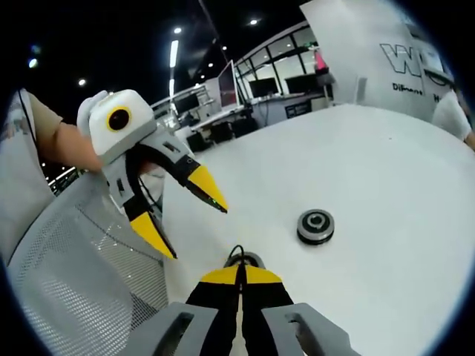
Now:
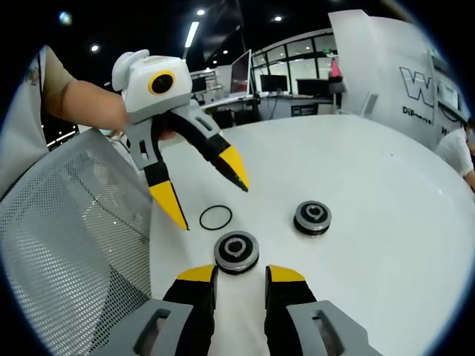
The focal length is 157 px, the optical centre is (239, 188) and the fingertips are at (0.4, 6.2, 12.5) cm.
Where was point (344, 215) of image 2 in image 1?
[348, 217]
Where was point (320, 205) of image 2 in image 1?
[321, 212]
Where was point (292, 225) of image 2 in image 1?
[296, 237]
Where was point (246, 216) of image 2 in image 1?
[246, 234]
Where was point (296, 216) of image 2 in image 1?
[298, 228]
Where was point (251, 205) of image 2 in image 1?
[251, 222]
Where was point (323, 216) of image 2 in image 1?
[325, 224]
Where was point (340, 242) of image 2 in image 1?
[345, 246]
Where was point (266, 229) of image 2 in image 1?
[270, 245]
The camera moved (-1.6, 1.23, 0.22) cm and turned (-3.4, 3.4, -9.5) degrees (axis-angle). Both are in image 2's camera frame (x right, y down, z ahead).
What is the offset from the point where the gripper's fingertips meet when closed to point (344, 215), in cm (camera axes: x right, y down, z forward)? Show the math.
Same point in image 1: (348, 217)
Lens distortion: too large to triangulate
Estimated depth: about 16.6 cm
Right of the camera: about 13.5 cm
Down from the camera: about 3.5 cm
Offset = (right, down, depth) - fingertips = (13.5, 3.5, 16.6) - (0.4, 6.2, 12.5) = (13.1, -2.7, 4.1) cm
Would closing now pinch that exact spot? no
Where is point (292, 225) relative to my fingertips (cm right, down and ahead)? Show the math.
Same point in image 1: (296, 237)
Lens distortion: small
Corrected for the turn = (296, 237) rotated by (3.4, -3.4, 9.5) degrees = (277, 234)
Parallax in x = 277 - 292 = -15 px
Pixels from centre = 277 - 239 = 38 px
Depth = (focal length * move right - pixels from centre * move ahead) / parallax = (157 * (-1.6) - 38 * 0.22) / (-15) = (-251.2 - 8.36) / (-15) = -259.56 / (-15) = 17.3 cm
Right of the camera: about 6.3 cm
Down from the camera: about 4.3 cm
Offset = (right, down, depth) - fingertips = (6.3, 4.3, 17.3) - (0.4, 6.2, 12.5) = (5.9, -1.9, 4.8) cm
Would closing now pinch that exact spot? no
